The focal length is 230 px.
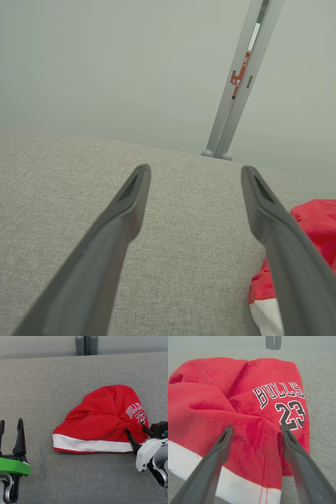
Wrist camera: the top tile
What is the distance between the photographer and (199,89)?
0.65m

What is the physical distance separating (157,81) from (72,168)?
1.357ft

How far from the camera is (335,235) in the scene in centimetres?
21.3

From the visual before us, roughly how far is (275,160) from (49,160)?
0.70 meters

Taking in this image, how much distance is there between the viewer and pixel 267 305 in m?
0.17

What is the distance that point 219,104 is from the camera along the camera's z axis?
0.67 m

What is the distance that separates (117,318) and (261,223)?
157mm

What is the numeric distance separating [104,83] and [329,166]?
2.663 ft

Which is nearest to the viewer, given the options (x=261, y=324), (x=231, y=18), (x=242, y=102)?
(x=261, y=324)

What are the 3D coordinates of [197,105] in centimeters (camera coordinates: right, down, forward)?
(8.8, -18.9, 67.7)

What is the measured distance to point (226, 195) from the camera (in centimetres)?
33.1

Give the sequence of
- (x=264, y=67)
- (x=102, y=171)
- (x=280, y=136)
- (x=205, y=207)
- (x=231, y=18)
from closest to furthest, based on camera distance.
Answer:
(x=205, y=207) → (x=102, y=171) → (x=231, y=18) → (x=264, y=67) → (x=280, y=136)

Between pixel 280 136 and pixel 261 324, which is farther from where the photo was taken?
pixel 280 136

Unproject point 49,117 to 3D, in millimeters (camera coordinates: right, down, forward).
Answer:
(-356, -153, 711)

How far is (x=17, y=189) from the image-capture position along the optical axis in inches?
10.86

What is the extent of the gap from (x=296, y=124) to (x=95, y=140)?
622mm

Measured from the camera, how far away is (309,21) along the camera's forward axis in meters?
0.55

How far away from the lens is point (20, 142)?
1.208ft

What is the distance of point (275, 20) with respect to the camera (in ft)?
1.80

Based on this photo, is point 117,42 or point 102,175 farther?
point 117,42

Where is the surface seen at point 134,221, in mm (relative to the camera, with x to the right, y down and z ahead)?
(-12, 19, 83)

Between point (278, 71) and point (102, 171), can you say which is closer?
point (102, 171)

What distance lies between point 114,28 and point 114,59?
0.07m
